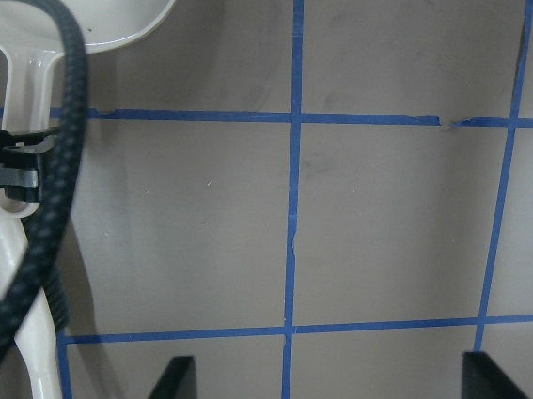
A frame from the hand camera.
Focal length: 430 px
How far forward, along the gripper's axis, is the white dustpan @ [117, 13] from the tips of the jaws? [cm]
Close to 24.9 cm.
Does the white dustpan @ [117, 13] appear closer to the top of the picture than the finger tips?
Yes.
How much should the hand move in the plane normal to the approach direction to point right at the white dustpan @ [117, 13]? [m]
You'd move 0.173 m left and 0.210 m up.
